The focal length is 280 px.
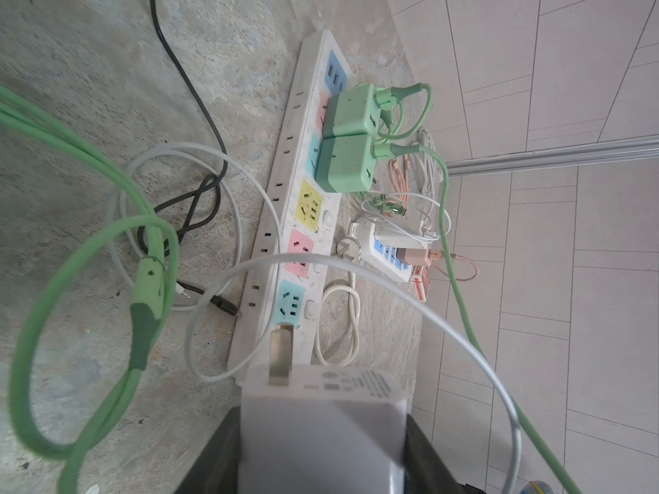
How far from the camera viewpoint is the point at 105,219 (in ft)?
0.48

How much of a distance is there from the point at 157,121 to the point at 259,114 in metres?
0.09

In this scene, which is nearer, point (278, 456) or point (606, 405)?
point (278, 456)

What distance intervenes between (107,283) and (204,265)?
6.0 cm

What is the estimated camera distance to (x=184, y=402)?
18.6 cm

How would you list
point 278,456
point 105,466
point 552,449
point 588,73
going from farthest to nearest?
1. point 552,449
2. point 588,73
3. point 105,466
4. point 278,456

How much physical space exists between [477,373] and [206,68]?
0.81m

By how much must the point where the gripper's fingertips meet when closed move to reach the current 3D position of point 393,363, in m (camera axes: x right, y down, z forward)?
(0.134, 0.168, 0.466)

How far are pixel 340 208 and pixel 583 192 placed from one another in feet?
2.29

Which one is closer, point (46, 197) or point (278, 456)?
point (278, 456)

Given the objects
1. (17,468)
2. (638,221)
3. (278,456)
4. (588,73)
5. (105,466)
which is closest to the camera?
(278,456)

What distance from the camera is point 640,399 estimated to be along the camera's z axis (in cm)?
56.8

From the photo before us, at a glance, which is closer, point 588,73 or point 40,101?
point 40,101

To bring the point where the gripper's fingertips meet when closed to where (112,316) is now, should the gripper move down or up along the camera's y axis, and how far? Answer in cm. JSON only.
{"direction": "up", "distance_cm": 1.9}

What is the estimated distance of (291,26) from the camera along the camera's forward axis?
0.27 m

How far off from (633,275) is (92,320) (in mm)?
916

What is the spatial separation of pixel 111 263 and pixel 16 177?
2.04 inches

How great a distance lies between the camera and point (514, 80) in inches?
23.38

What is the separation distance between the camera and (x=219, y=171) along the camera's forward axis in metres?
0.21

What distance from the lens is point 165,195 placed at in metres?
0.17

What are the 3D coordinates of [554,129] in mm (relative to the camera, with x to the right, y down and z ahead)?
(523, -253, 691)

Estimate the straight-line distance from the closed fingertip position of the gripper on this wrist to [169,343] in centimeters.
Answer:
13.3

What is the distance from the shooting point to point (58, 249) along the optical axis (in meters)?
0.13

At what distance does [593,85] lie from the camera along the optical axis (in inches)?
22.68

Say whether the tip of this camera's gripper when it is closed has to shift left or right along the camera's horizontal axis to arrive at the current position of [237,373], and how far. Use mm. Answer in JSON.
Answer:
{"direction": "left", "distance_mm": 66}

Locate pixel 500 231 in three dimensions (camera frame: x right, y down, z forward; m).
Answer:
(0.457, -0.034, 0.772)

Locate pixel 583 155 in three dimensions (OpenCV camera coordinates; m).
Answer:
(0.609, -0.203, 0.714)
